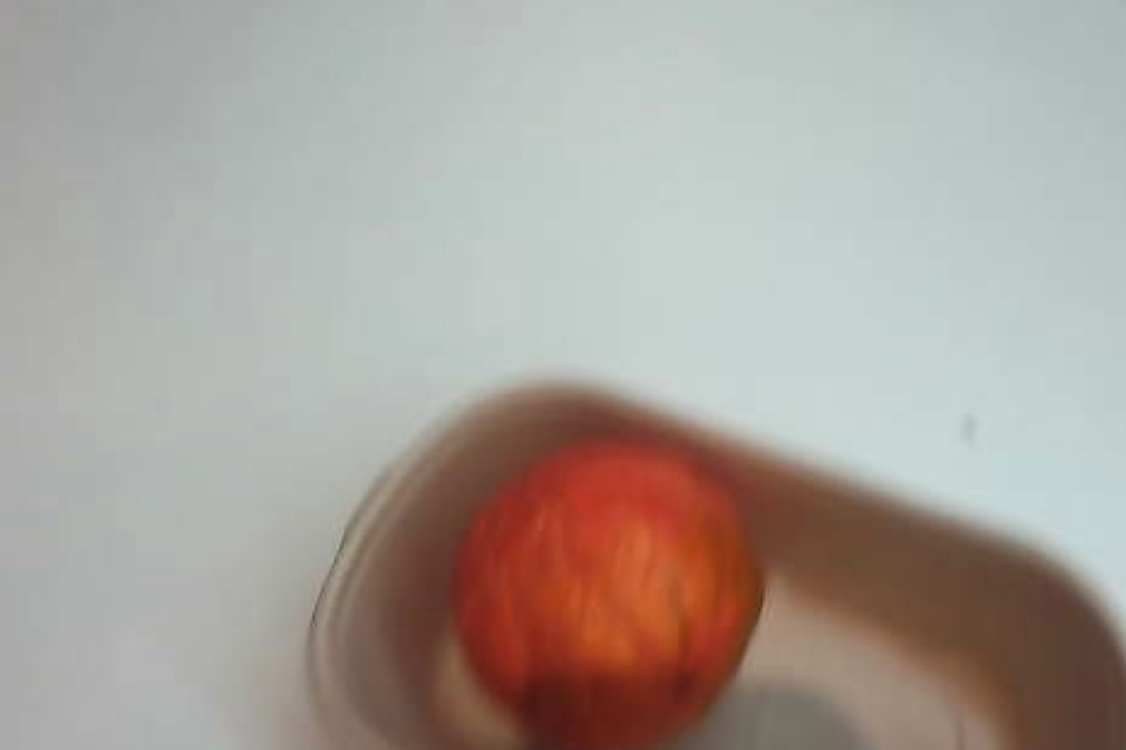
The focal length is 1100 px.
* **true width of the orange (centimeters):** 7
* **lens-to-orange distance (centimeters):** 24
